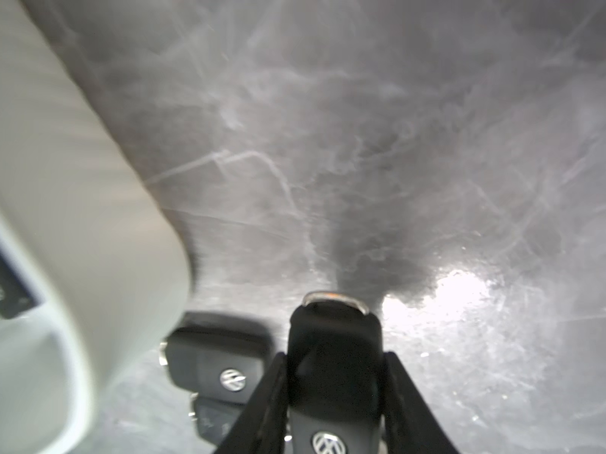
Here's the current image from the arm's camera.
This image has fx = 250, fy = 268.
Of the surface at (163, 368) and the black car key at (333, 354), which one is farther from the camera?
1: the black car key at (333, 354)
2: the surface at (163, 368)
2: the surface at (163, 368)
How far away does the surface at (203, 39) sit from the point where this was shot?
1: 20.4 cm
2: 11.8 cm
2: 11.8 cm
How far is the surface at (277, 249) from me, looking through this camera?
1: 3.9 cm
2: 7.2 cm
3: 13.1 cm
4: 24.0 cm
3: 13.1 cm
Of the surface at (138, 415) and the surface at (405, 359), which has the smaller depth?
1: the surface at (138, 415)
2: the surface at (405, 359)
2: the surface at (405, 359)
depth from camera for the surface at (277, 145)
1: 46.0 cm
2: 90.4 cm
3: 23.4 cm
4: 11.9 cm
4: 11.9 cm
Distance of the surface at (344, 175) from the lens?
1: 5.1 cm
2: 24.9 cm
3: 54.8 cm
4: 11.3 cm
4: 11.3 cm
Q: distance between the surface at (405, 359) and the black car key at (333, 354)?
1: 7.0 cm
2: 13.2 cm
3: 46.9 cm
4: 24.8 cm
1: 7.0 cm
